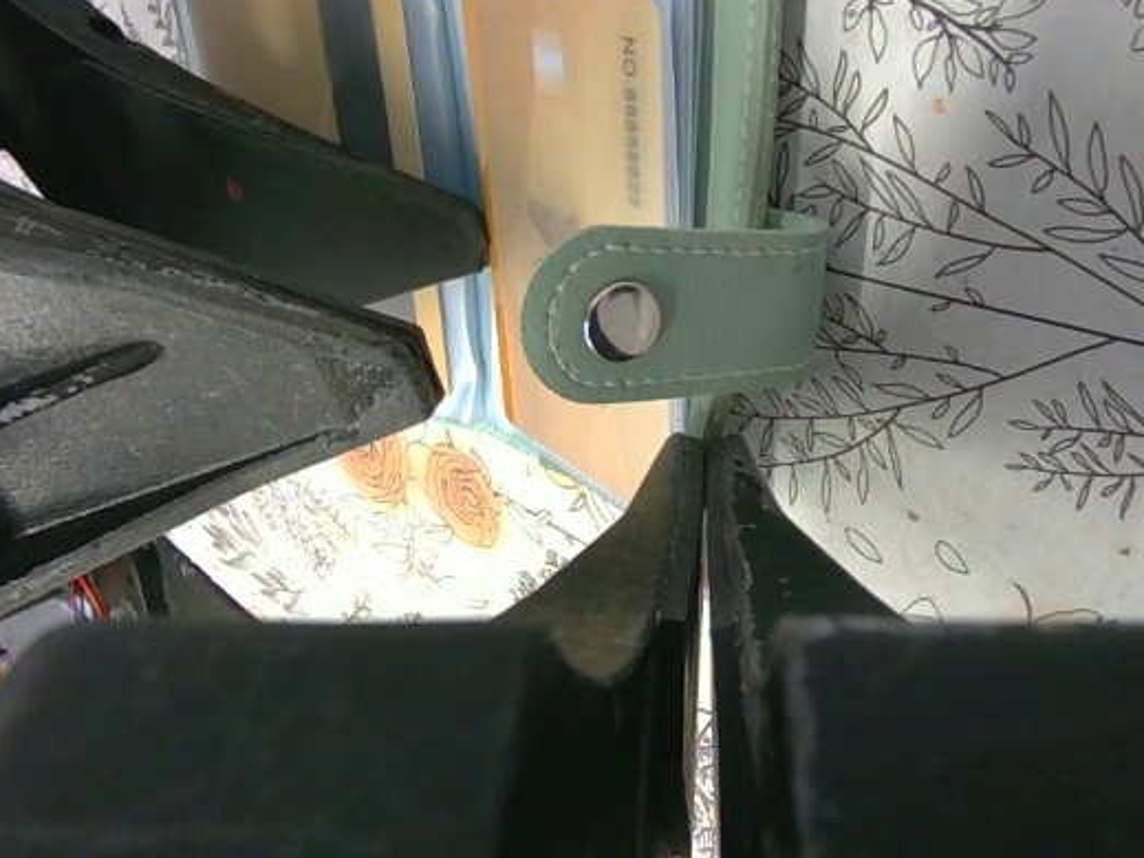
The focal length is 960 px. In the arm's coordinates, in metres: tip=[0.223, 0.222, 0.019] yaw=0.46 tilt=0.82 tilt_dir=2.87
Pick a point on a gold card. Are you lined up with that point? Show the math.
Gold card: at (563, 47)
Going straight down, the gripper lands at: (763, 423)
Offset right in the picture: about -0.029 m
Offset up in the picture: about 0.060 m
Picture right, in the arm's axes = (cos(yaw), sin(yaw)) = (cos(0.46), sin(0.46)) = (0.896, 0.444)
Picture up, in the arm's axes = (-sin(yaw), cos(yaw)) = (-0.444, 0.896)
Move = offset right * picture right + offset up * picture up = -0.029 * (0.896, 0.444) + 0.060 * (-0.444, 0.896) = (-0.053, 0.041) m
Goal = tip + move = (0.223, 0.222) + (-0.053, 0.041) = (0.170, 0.263) m
Distance to move = sqrt((-0.053)^2 + 0.041^2) = 0.067 m
Lined up (within 0.02 m)? 0.067 >= 0.02, so no
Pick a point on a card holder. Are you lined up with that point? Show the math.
Card holder: at (713, 263)
Going straight down, the gripper lands at: (763, 423)
Offset right in the picture: about 0.012 m, after correcting for the viewing angle (in raw pixels, the point is left of the landing spot)
Offset up in the picture: about 0.036 m
Picture right, in the arm's axes = (cos(yaw), sin(yaw)) = (cos(0.46), sin(0.46)) = (0.896, 0.444)
Picture up, in the arm's axes = (-sin(yaw), cos(yaw)) = (-0.444, 0.896)
Move = offset right * picture right + offset up * picture up = 0.012 * (0.896, 0.444) + 0.036 * (-0.444, 0.896) = (-0.005, 0.038) m
Goal = tip + move = (0.223, 0.222) + (-0.005, 0.038) = (0.218, 0.260) m
Distance to move = sqrt((-0.005)^2 + 0.038^2) = 0.038 m
Lined up (within 0.02 m)? 0.038 >= 0.02, so no
